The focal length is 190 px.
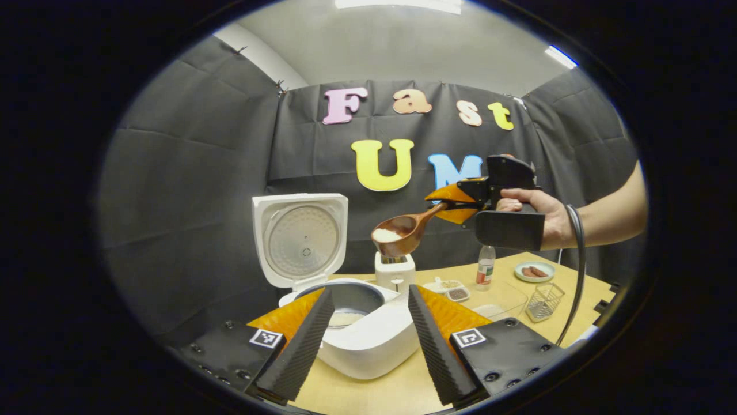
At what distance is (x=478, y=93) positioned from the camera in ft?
2.732

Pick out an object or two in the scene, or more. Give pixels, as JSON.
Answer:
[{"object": "wooden spoon", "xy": [403, 230]}, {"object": "open rice cooker", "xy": [357, 322]}]

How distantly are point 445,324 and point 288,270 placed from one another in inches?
15.80

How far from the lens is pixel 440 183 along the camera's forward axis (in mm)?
914

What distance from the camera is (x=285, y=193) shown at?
95.2 centimetres

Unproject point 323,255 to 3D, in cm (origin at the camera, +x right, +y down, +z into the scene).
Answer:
(-12.1, 13.2, 46.2)

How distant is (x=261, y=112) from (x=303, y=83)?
5.569ft

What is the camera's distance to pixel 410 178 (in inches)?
36.63

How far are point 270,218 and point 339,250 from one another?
0.234 m

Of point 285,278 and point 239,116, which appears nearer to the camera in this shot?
point 285,278

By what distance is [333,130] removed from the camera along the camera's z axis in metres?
0.921

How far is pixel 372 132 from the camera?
3.005 feet

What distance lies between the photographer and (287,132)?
3.034 feet

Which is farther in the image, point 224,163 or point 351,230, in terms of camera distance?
point 351,230

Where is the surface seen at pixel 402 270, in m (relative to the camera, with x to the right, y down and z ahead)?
(0.102, 0.206, 0.534)

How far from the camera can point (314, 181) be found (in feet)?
3.082

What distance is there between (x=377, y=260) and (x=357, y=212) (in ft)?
1.249

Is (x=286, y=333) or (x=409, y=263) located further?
(x=409, y=263)
